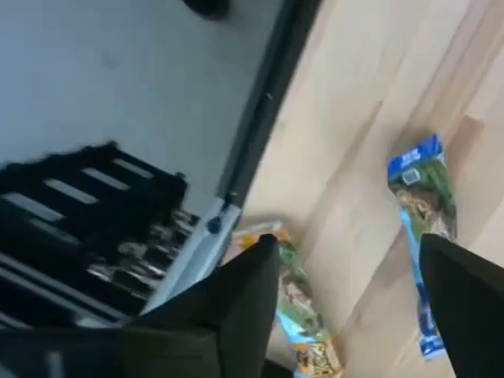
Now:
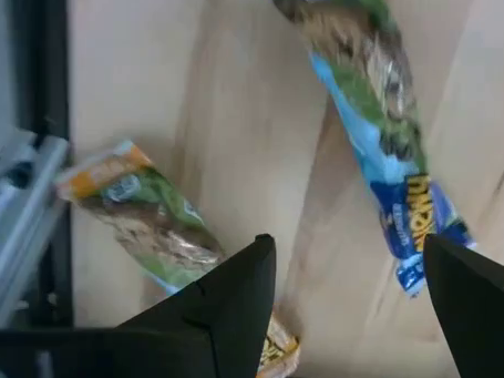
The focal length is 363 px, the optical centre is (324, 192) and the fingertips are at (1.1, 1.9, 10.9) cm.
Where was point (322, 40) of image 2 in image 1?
[408, 205]
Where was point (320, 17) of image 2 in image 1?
[411, 195]
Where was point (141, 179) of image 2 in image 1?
[283, 249]
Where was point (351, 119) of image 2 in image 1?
[413, 244]
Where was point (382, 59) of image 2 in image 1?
[441, 225]
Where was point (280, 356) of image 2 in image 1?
[330, 373]
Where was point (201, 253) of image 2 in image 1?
[302, 297]
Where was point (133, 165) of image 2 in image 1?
[280, 238]
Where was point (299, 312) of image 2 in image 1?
[348, 347]
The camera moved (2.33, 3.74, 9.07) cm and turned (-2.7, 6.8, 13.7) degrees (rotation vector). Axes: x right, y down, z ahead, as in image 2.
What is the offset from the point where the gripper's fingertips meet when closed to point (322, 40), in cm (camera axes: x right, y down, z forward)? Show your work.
Match in image 1: (408, 205)
Lens distortion: small
With the camera's turn undone = (408, 205) rotated by (2.7, -6.8, -13.7) degrees = (363, 173)
Parallax in y = 173 - 40 = 133 px
Pixels from centre = 173 - 192 = -19 px
Depth = (focal length * move down - pixels from centre * move ahead) / parallax = (363 * 3.74 - (-19) * 9.07) / 133 = (1357.62 - (-172.33)) / 133 = 1529.95 / 133 = 11.5 cm
Right of the camera = (x - centre x) * depth / focal length = (322 - 324) * 11.5 / 363 = -0.1 cm
Down from the camera = (y - centre y) * depth / focal length = (40 - 192) * 11.5 / 363 = -4.8 cm
Offset = (right, down, depth) - fingertips = (-0.1, -4.8, 11.5) - (1.1, 1.9, 10.9) = (-1.2, -6.7, 0.6) cm
Between the fingers? no
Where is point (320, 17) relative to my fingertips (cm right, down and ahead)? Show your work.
Match in image 1: (411, 195)
Lens distortion: small
With the camera's turn undone = (411, 195) rotated by (2.7, -6.8, -13.7) degrees = (363, 163)
Parallax in y = 163 - 17 = 146 px
Pixels from centre = 163 - 192 = -29 px
Depth = (focal length * move down - pixels from centre * move ahead) / parallax = (363 * 3.74 - (-29) * 9.07) / 146 = (1357.62 - (-263.03)) / 146 = 1620.65 / 146 = 11.1 cm
Right of the camera = (x - centre x) * depth / focal length = (320 - 324) * 11.1 / 363 = -0.1 cm
Down from the camera = (y - centre y) * depth / focal length = (17 - 192) * 11.1 / 363 = -5.4 cm
Offset = (right, down, depth) - fingertips = (-0.1, -5.4, 11.1) - (1.1, 1.9, 10.9) = (-1.2, -7.3, 0.2) cm
Between the fingers? no
